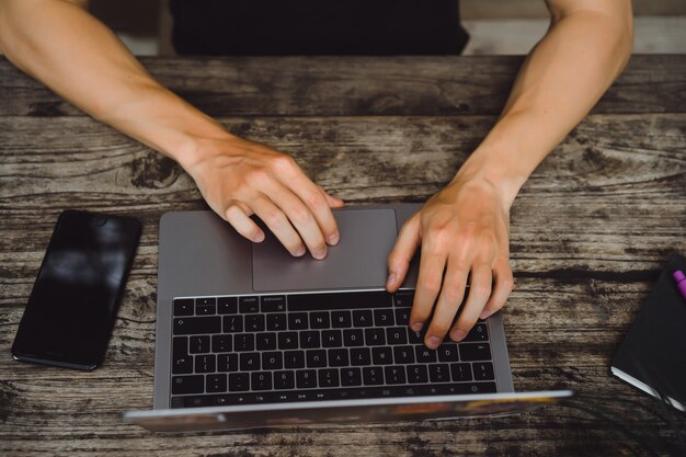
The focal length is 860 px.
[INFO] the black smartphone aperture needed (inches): 2.9
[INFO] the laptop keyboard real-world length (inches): 10.5
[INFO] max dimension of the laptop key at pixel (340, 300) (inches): 3.5
